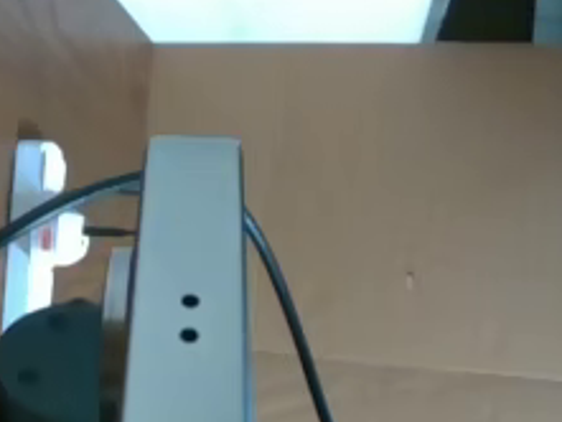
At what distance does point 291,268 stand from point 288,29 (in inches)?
11.88

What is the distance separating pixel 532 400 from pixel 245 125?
1.598 feet

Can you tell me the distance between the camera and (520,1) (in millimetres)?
1101

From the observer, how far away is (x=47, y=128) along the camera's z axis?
2.490ft

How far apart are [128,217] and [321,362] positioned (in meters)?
0.304

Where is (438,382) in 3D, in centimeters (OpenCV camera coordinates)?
(18.7, 21.0, 104.3)

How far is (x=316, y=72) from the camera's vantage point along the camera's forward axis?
110.5cm

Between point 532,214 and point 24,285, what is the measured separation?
0.639 meters

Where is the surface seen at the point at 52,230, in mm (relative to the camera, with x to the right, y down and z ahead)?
(-188, 15, 660)

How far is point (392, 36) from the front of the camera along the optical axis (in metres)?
1.094

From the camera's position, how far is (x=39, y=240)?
665 mm

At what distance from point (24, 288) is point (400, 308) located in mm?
526

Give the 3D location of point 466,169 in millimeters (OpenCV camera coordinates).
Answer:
(222, -51, 1069)

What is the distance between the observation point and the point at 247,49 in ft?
3.670

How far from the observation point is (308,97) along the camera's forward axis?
1.101 m

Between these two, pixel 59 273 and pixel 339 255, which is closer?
pixel 59 273

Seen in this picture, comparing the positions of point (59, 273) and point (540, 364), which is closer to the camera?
point (59, 273)

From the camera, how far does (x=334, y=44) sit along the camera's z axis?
110.8 cm

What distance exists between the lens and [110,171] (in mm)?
967

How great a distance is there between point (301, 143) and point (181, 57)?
0.203 m
